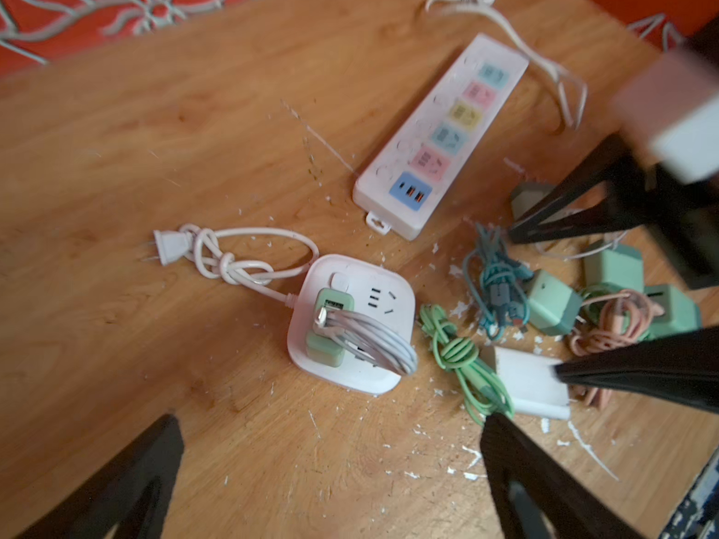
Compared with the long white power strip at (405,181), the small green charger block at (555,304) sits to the right in the photo.
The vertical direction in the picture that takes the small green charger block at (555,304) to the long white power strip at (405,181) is up.
